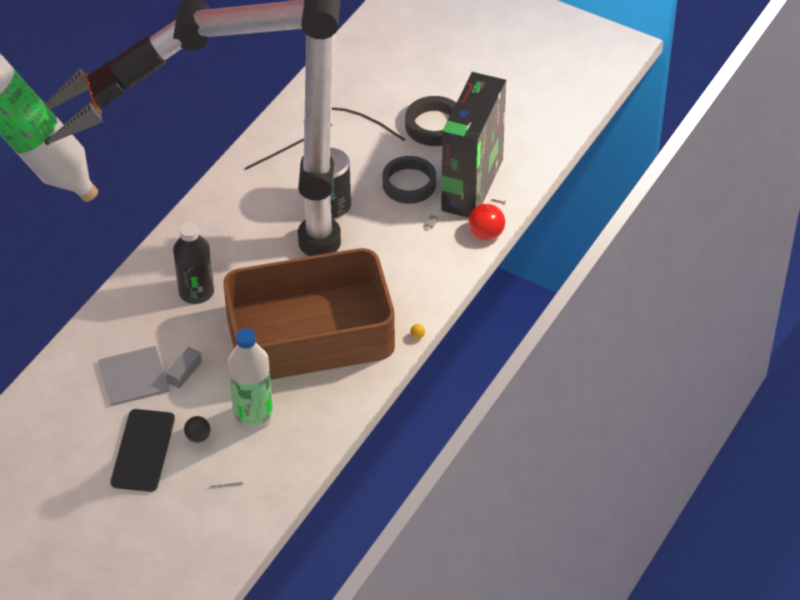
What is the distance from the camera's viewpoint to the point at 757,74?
3353mm

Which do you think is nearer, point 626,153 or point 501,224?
point 501,224

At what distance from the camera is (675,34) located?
5180 millimetres

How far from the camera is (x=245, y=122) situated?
16.358ft

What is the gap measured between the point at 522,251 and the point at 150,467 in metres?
1.51

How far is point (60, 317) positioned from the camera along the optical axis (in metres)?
4.58

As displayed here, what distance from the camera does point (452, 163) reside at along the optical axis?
11.653ft

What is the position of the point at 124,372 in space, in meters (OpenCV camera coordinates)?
(-0.450, 0.119, 3.407)

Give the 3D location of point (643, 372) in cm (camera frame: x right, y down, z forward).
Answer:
(40.6, 12.0, 347.3)

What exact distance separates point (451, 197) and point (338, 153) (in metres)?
0.21

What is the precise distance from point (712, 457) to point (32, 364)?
1537mm

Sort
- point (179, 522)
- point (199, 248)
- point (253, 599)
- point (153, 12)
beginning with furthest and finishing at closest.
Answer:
point (153, 12) > point (253, 599) > point (199, 248) > point (179, 522)

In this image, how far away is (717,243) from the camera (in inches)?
140.90

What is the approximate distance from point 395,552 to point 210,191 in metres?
1.18

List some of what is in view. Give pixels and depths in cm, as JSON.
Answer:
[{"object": "block", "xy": [183, 367], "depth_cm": 338.9}]

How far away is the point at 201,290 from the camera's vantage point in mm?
3490

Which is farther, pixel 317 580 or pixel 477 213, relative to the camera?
pixel 317 580

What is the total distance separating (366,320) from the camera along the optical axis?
348.2cm
